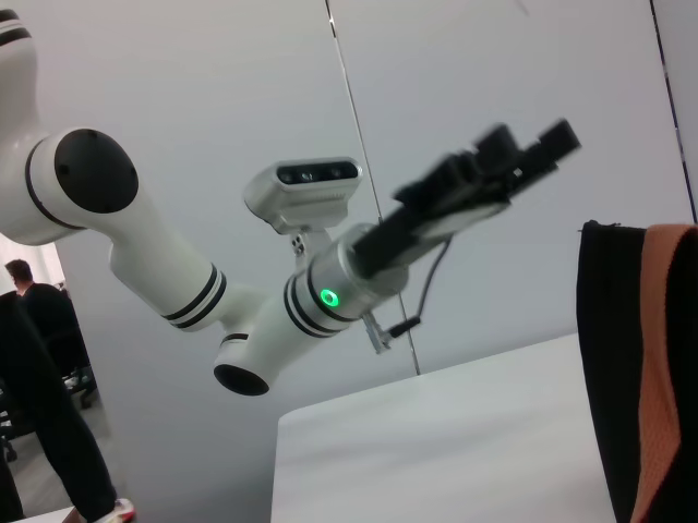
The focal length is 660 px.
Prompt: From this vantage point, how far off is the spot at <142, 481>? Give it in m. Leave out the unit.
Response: 0.829

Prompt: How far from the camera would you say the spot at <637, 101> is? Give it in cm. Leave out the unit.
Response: 86.1

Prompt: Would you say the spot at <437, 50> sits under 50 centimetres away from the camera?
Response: no

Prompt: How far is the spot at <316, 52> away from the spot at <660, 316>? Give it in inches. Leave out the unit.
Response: 24.6

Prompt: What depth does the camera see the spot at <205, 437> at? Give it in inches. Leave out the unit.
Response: 32.8

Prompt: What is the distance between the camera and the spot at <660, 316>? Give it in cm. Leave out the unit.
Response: 26.8

